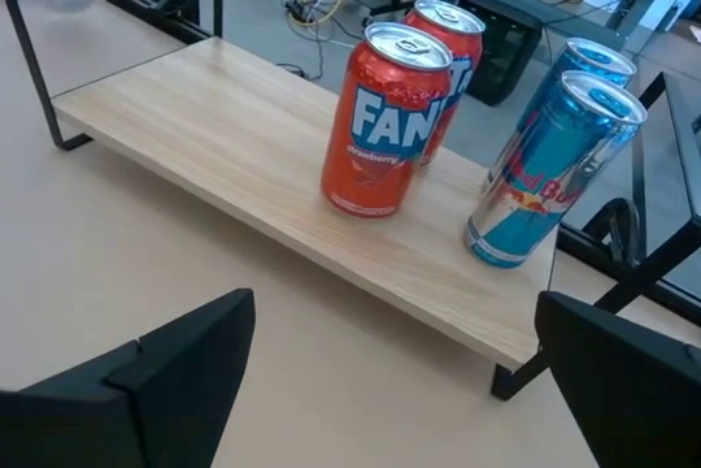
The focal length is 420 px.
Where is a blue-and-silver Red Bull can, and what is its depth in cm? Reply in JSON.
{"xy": [590, 117], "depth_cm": 23.0}
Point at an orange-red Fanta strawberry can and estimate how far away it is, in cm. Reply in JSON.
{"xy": [396, 83], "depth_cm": 23.1}
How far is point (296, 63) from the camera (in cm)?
206.7
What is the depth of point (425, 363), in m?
0.297
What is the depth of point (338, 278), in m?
0.329
